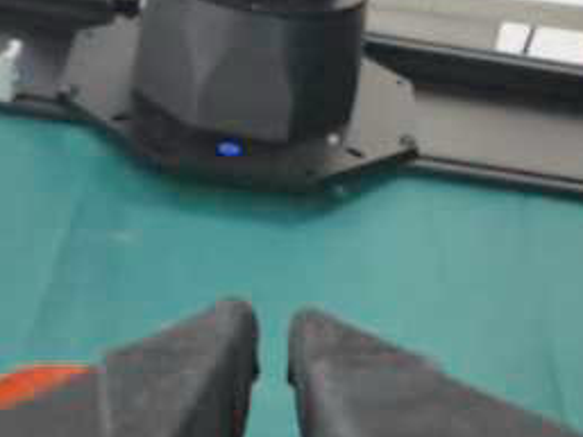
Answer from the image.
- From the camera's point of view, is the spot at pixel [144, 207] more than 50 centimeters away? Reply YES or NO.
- YES.
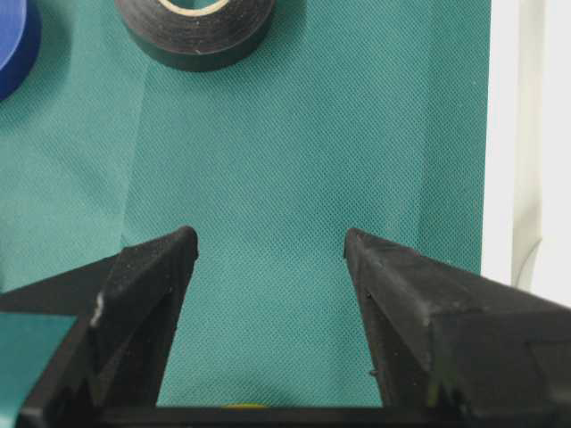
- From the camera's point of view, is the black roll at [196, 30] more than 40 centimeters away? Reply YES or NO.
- NO.
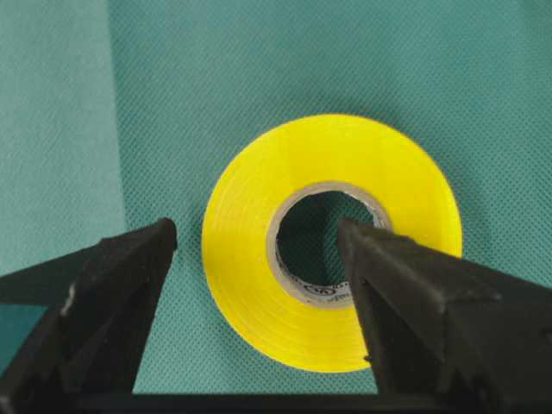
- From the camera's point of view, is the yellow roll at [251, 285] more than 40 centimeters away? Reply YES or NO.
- NO.
